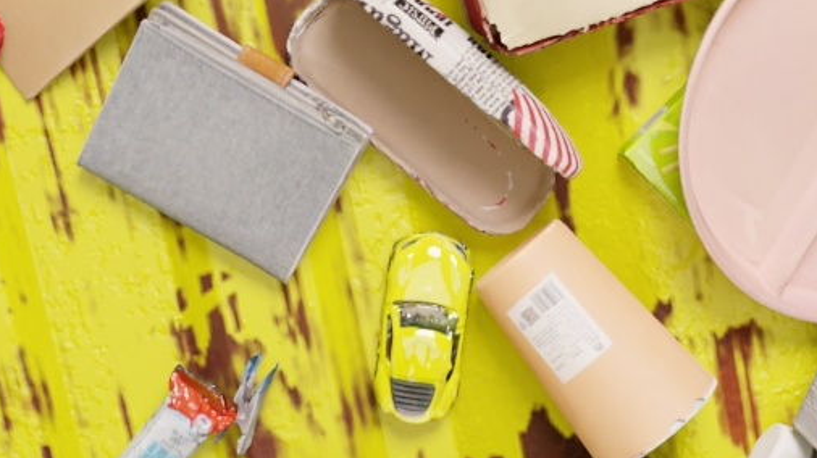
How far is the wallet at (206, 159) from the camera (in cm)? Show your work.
Opposite edges: (116, 76), (335, 201)
Physical span ≈ 13.3 cm
Span in the image = sqrt((335 - 116)^2 + (201 - 76)^2) = 252 px
Focal length ≈ 1480 px
Distance from the camera = focal length * physical span / span in the image = 1480 * 13.3 / 252 = 78.1 cm
